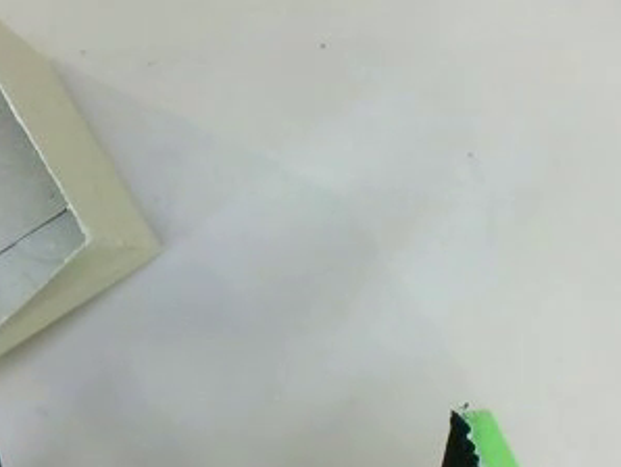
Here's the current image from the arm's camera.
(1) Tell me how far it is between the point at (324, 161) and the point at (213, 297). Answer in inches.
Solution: It's about 2 in.
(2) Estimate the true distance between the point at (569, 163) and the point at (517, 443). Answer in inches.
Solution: My estimate is 4 in.
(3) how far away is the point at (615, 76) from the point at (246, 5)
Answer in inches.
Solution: Roughly 5 in in a straight line.
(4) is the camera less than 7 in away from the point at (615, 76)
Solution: no
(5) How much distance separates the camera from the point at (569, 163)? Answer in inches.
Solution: Maybe 10 in.
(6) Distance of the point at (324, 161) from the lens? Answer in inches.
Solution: About 9 in.
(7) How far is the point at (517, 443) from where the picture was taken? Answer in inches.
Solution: 9 in from the camera.
